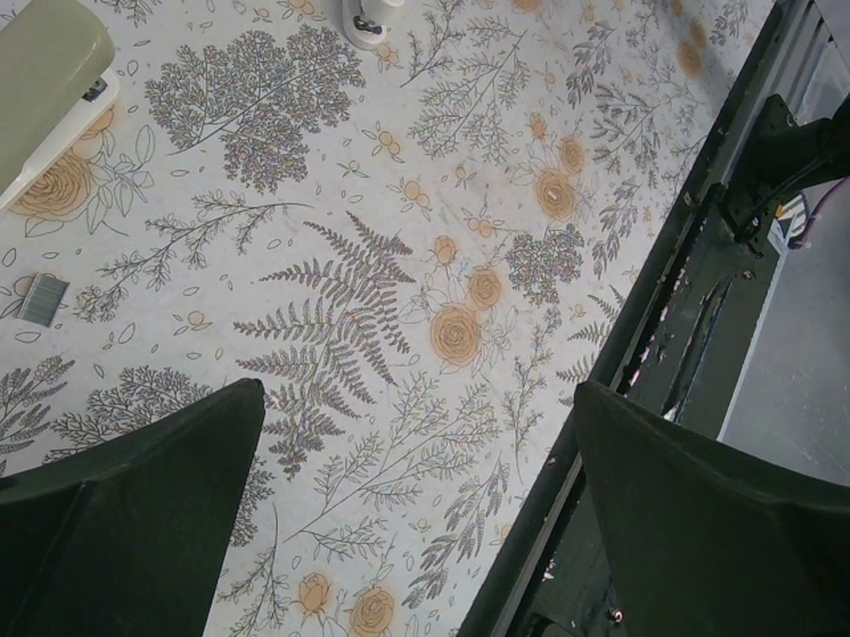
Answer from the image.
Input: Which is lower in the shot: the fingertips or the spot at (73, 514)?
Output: the spot at (73, 514)
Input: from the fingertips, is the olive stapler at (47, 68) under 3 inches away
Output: no
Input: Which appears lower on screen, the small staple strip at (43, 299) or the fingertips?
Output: the fingertips
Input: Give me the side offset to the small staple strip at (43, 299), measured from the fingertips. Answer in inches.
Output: left 6.8 inches
